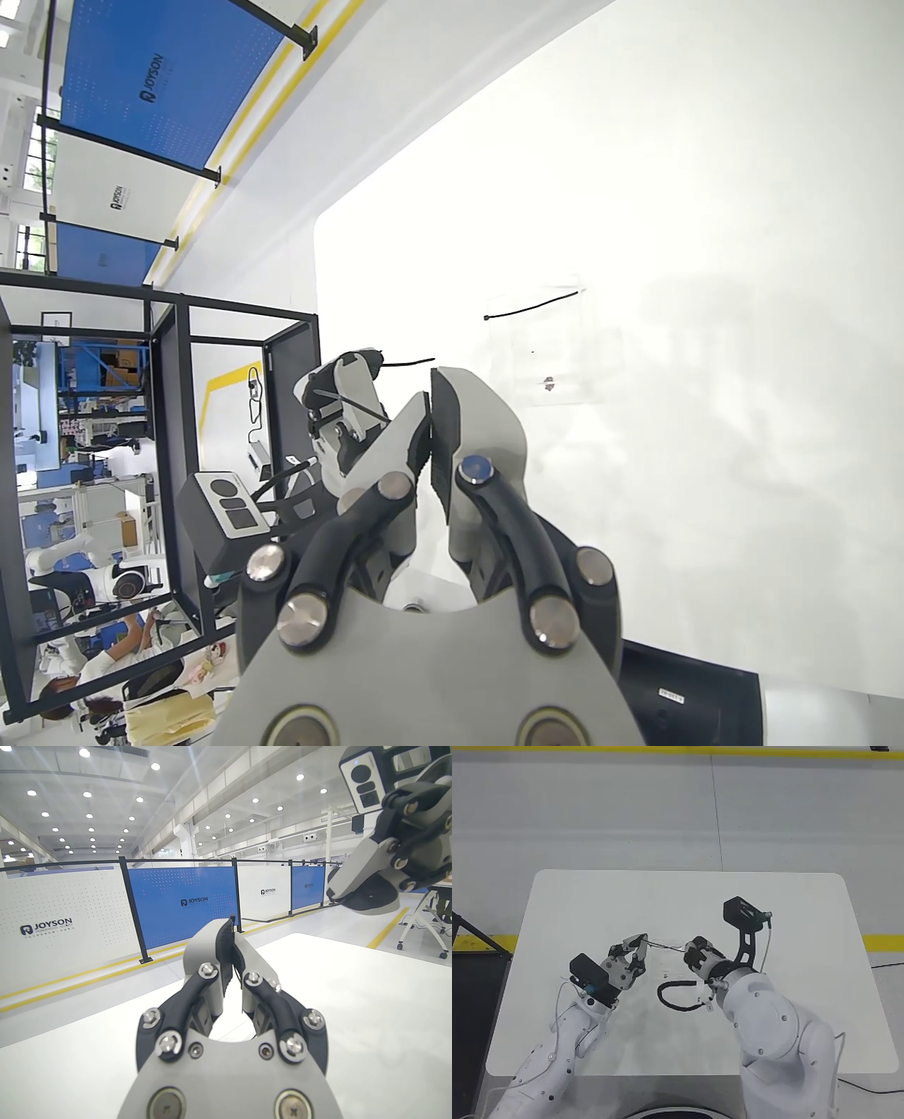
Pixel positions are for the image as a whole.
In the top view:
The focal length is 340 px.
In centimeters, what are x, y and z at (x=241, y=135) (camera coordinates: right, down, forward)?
(-151.2, -171.0, 245.0)

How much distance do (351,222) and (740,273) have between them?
1.743 ft

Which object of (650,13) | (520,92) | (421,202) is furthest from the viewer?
(421,202)

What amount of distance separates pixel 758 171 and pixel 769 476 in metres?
0.236

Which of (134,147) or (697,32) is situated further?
(134,147)

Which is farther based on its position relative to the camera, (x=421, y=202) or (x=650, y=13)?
(x=421, y=202)

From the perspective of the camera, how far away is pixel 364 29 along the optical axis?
5.603 ft

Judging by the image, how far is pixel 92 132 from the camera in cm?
200.5

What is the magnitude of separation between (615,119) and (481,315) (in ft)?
0.775

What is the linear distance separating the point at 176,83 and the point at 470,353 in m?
2.829

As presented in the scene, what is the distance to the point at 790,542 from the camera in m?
0.223

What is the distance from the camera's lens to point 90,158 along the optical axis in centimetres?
230.5

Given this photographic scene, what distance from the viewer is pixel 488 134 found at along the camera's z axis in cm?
40.5

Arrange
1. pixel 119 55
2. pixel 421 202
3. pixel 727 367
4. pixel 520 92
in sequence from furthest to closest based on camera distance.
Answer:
pixel 119 55
pixel 421 202
pixel 520 92
pixel 727 367

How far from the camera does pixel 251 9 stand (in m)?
1.661

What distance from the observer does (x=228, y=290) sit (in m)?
2.587

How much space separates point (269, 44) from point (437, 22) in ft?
3.948

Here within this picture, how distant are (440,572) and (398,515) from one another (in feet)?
1.402

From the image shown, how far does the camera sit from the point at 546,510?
0.345 metres

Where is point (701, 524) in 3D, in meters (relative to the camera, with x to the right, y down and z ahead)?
(0.210, 0.132, 0.260)

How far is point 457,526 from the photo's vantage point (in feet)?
0.272

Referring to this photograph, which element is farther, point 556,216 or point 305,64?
point 305,64

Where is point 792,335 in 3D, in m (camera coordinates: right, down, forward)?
(0.257, -0.019, 0.229)
